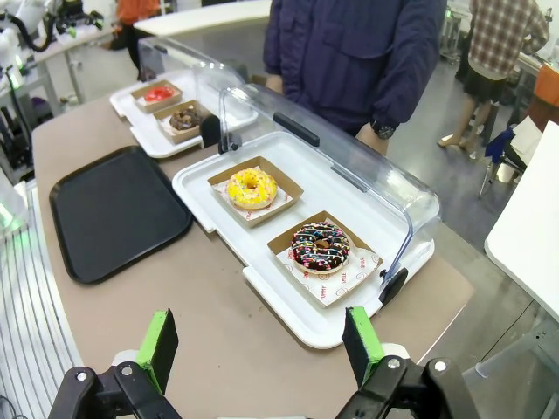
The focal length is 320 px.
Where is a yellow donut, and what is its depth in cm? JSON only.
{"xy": [251, 188], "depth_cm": 59.5}
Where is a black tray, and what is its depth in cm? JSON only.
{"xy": [117, 209], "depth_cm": 58.4}
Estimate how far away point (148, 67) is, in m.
0.952
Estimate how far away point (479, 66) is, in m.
1.723
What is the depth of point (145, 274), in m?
0.486
